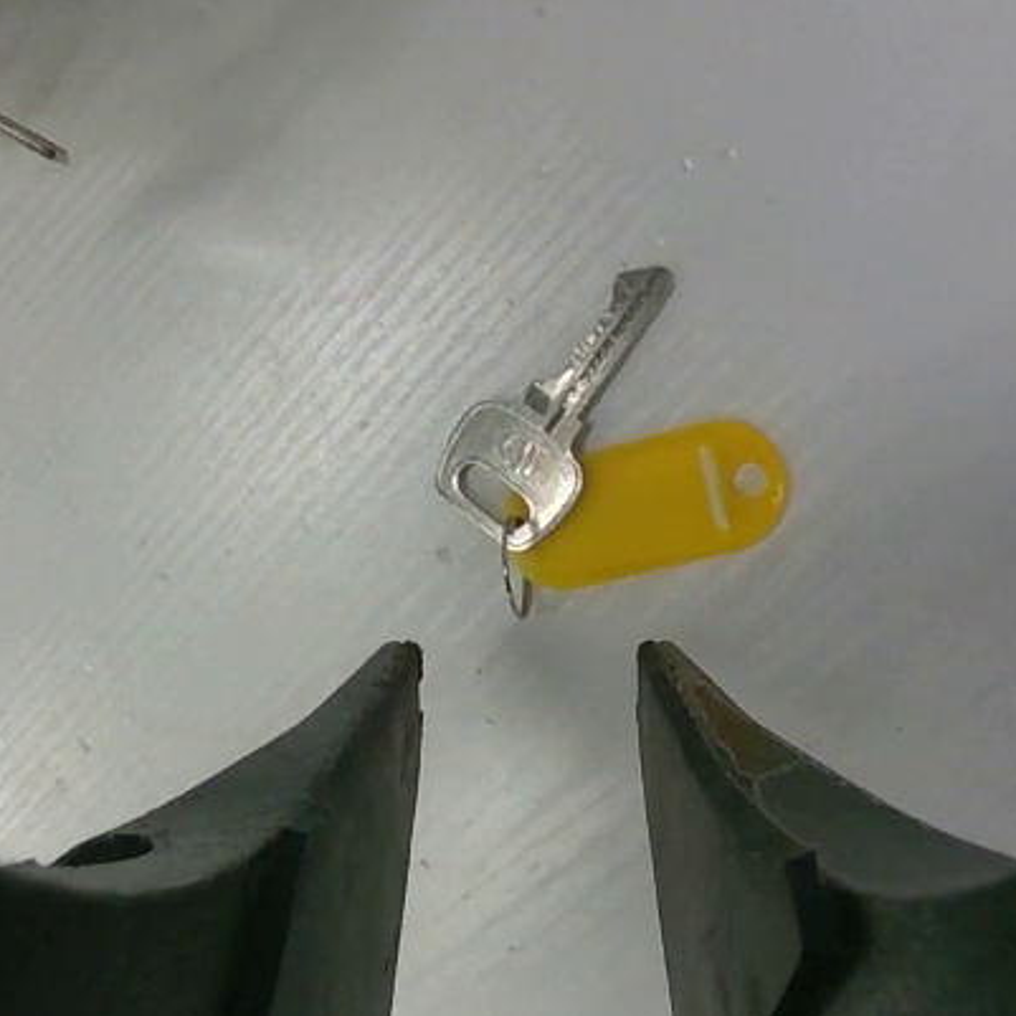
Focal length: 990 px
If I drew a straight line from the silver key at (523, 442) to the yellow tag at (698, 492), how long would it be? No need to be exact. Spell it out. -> Three centimetres
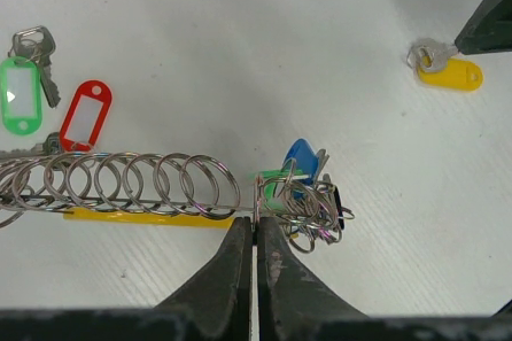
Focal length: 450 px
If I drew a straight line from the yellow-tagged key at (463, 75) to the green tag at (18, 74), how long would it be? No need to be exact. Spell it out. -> Twenty-nine centimetres
